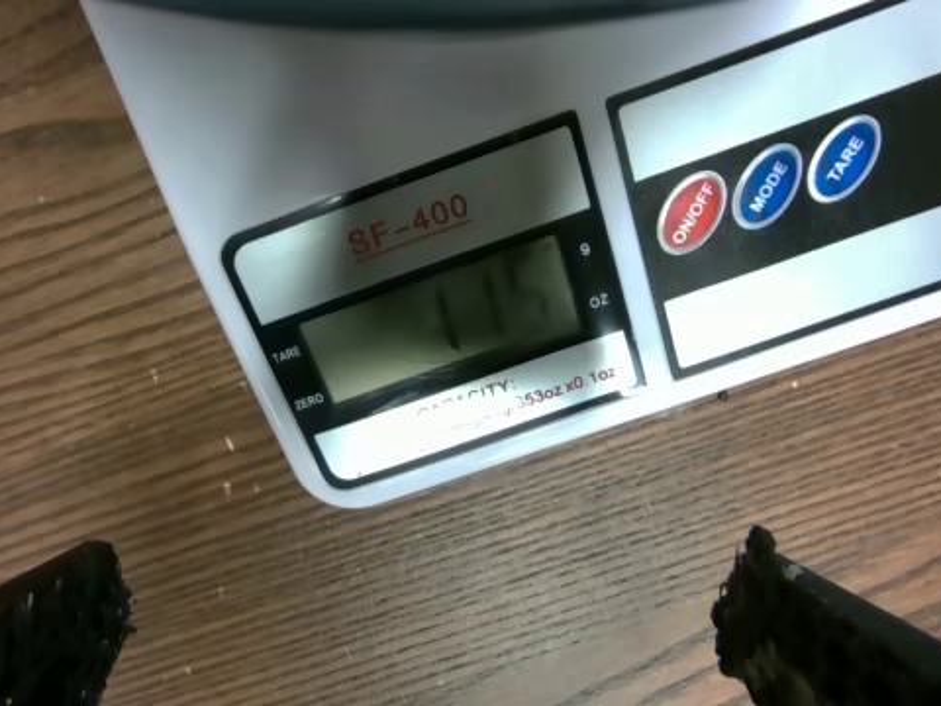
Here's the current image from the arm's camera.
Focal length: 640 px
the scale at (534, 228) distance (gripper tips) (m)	0.06
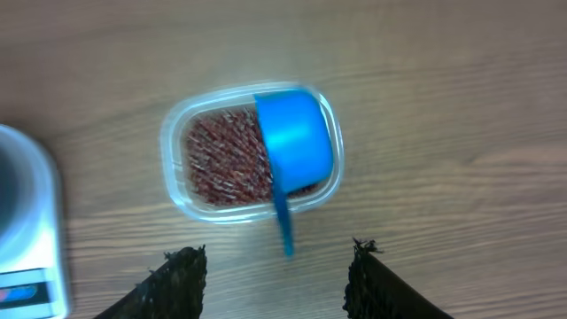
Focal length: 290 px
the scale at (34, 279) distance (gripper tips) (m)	0.34
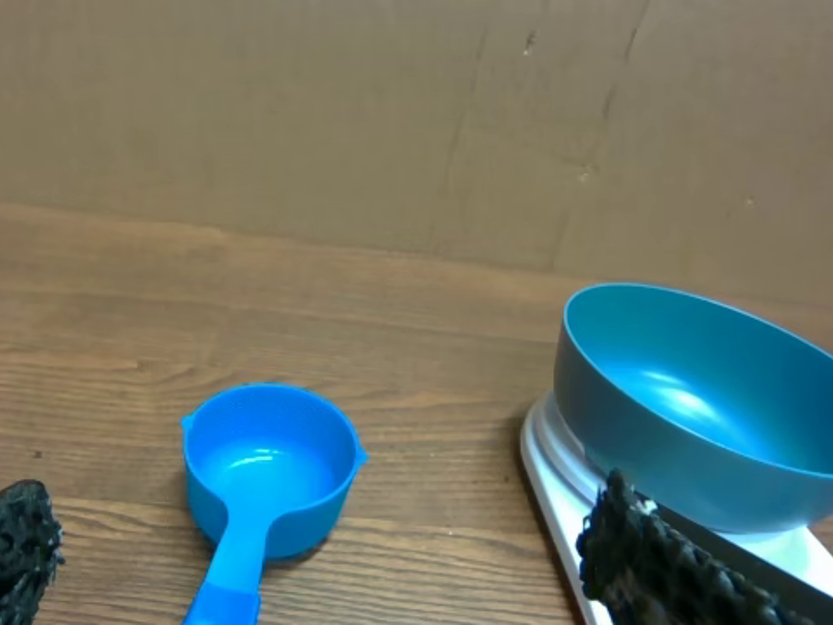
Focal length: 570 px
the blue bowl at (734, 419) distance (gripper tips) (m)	0.37
